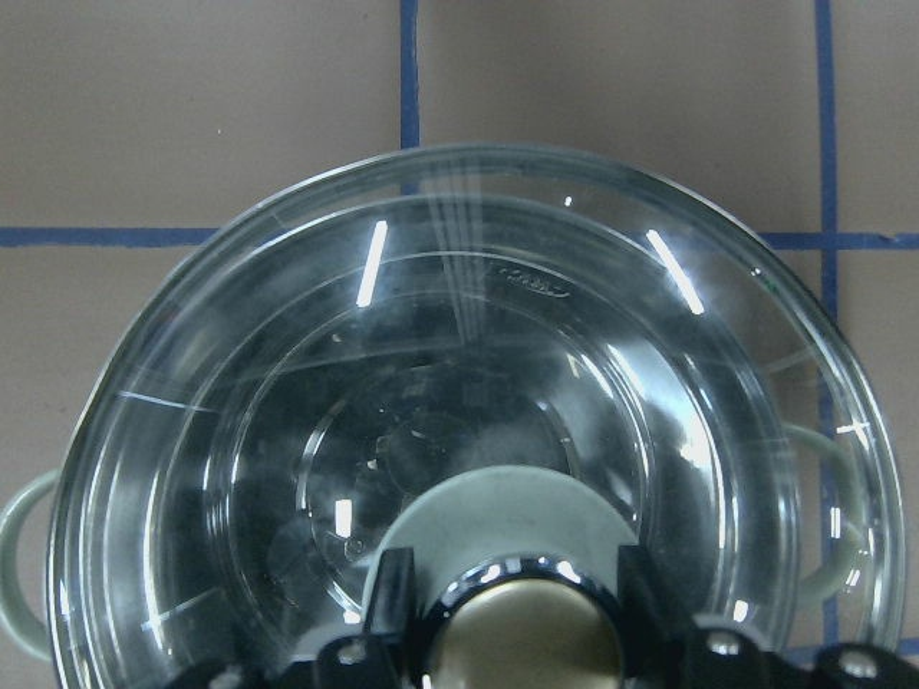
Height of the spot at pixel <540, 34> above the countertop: 0 inches
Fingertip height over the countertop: 8 inches
